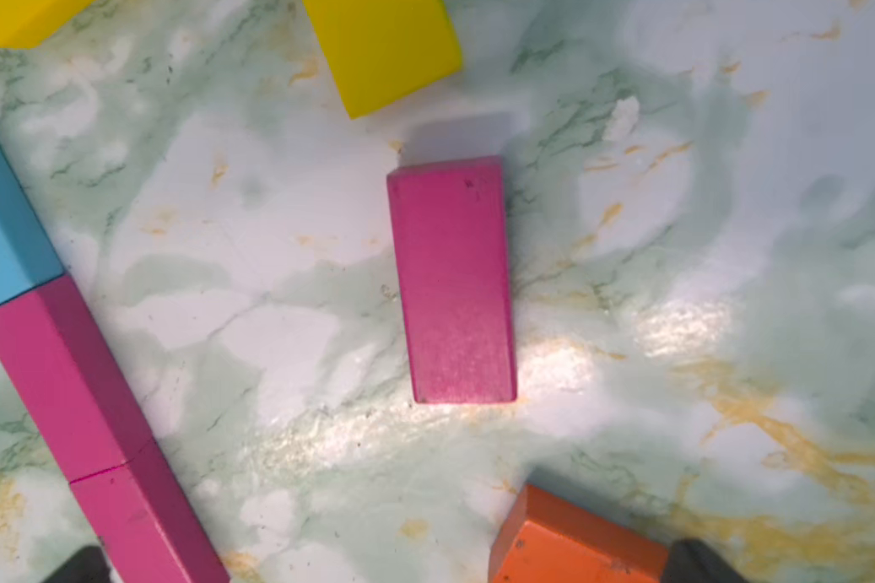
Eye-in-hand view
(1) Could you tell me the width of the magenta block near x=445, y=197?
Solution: 2.7 centimetres.
